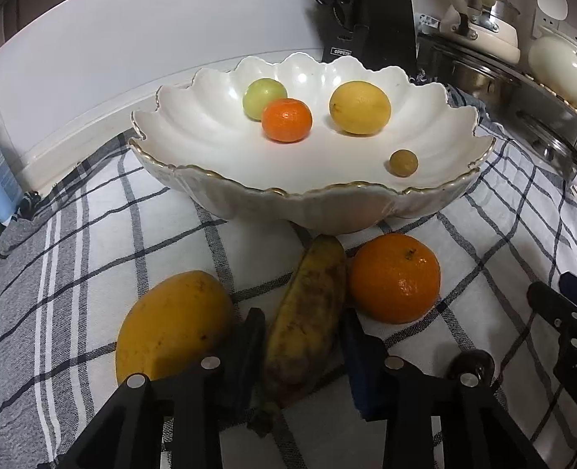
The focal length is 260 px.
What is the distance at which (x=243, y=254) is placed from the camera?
0.156 m

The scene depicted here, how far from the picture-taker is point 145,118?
0.166 metres

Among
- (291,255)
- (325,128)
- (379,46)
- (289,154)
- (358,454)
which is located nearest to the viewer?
(358,454)

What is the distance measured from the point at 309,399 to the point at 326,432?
18mm

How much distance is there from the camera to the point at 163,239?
0.546 ft

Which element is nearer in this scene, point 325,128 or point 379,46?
point 325,128

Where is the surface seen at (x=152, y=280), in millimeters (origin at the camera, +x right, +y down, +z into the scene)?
(-87, 27, 145)

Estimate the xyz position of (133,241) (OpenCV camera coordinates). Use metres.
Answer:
(-0.115, 0.004, 0.166)

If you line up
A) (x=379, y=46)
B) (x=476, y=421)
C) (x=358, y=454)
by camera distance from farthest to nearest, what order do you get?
(x=379, y=46) → (x=358, y=454) → (x=476, y=421)

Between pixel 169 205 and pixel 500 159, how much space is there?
38.6 cm

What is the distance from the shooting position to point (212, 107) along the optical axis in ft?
0.801

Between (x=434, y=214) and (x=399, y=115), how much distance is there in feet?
0.442

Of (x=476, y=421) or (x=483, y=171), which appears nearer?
(x=476, y=421)

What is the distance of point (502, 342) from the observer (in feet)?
0.345

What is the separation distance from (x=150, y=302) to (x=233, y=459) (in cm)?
8.1

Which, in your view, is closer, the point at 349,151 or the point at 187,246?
the point at 187,246

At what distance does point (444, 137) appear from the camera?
0.188 meters

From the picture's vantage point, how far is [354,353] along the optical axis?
80 mm

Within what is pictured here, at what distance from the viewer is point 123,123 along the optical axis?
0.283m

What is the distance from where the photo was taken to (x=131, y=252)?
0.525 feet

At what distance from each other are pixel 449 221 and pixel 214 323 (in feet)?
0.583

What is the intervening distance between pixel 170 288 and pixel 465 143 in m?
0.216

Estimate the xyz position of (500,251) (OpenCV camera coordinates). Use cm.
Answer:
(16.4, 1.1, 15.0)
